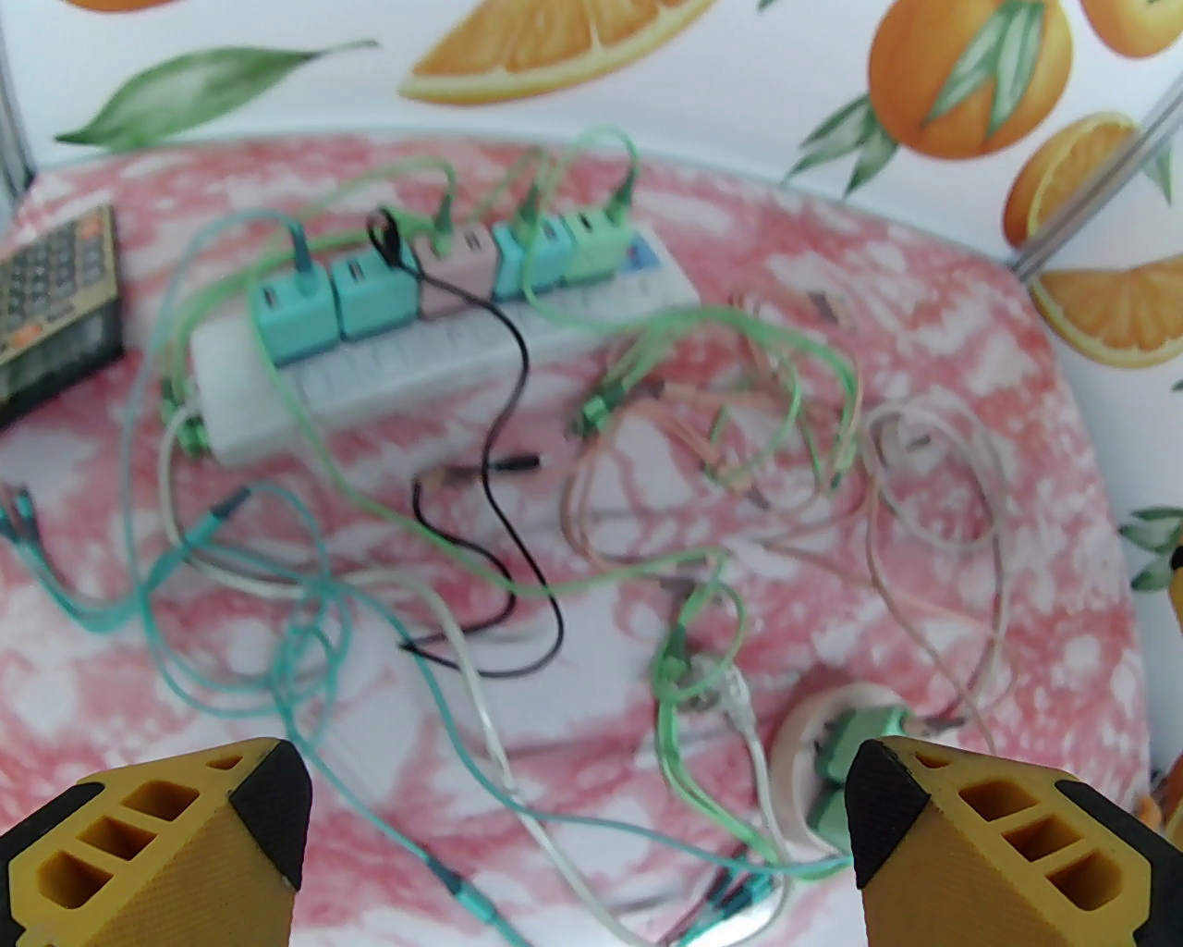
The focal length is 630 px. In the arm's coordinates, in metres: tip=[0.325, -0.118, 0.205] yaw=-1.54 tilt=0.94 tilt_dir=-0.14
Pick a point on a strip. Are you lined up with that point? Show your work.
Strip: pixel (445, 372)
Where the gripper would land, going straight down: (445, 755)
Gap right in the image ≈ -0.011 m
Gap up in the image ≈ 0.187 m
Image right, in the arm's axes = (cos(yaw), sin(yaw)) = (cos(-1.54), sin(-1.54)) = (0.031, -1.000)
Image up, in the arm's axes = (-sin(yaw), cos(yaw)) = (1.000, 0.031)
Move = gap right × image right + gap up × image up = -0.011 × (0.031, -1.000) + 0.187 × (1.000, 0.031) = (0.187, 0.017) m
Target = tip + move = (0.325, -0.118) + (0.187, 0.017) = (0.512, -0.101) m
Distance to move = √(0.187² + 0.017²) = 0.188 m
Lined up (within 0.02 m)? 0.188 ≥ 0.02, so no
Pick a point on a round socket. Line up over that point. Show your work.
Round socket: pixel (817, 733)
Where the gripper would land, going straight down: (445, 755)
Gap right in the image ≈ 0.184 m
Gap up in the image ≈ 0.001 m
Image right, in the arm's axes = (cos(yaw), sin(yaw)) = (cos(-1.54), sin(-1.54)) = (0.031, -1.000)
Image up, in the arm's axes = (-sin(yaw), cos(yaw)) = (1.000, 0.031)
Move = gap right × image right + gap up × image up = 0.184 × (0.031, -1.000) + 0.001 × (1.000, 0.031) = (0.007, -0.184) m
Target = tip + move = (0.325, -0.118) + (0.007, -0.184) = (0.332, -0.302) m
Distance to move = √(0.007² + (-0.184)²) = 0.184 m
Lined up to begin with (within 0.02 m)? 0.184 ≥ 0.02, so no
